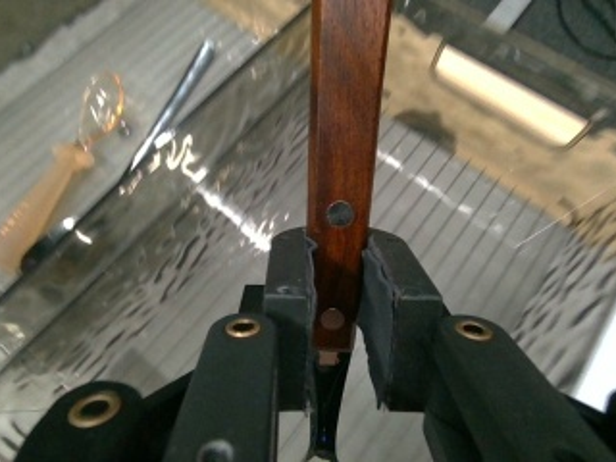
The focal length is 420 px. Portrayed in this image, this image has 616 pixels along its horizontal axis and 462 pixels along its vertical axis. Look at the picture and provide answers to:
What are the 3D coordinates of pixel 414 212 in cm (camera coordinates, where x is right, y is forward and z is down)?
(6.1, 24.2, -1.0)

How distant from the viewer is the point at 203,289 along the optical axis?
22.0cm

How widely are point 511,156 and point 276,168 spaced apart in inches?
5.31

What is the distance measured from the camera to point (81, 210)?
235 millimetres

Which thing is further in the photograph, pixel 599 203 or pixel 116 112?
pixel 116 112

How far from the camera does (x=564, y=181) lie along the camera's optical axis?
23.5 centimetres

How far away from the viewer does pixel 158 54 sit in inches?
10.97

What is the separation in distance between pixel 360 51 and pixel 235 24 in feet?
0.81

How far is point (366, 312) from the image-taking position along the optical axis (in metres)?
0.09

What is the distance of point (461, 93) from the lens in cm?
23.8

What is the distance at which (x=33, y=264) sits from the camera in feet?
0.48

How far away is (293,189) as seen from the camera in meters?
0.24

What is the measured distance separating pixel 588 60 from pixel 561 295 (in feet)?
4.33

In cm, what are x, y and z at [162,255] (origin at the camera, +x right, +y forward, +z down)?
(-6.3, 17.9, 1.0)

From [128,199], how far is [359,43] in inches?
4.79

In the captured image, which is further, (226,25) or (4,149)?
(226,25)

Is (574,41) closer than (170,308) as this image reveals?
No

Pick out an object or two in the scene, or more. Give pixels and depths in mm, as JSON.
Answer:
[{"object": "metal handle", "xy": [174, 97], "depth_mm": 266}, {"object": "knife handle", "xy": [349, 116], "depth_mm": 82}, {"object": "pale utensil", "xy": [49, 197], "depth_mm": 231}]
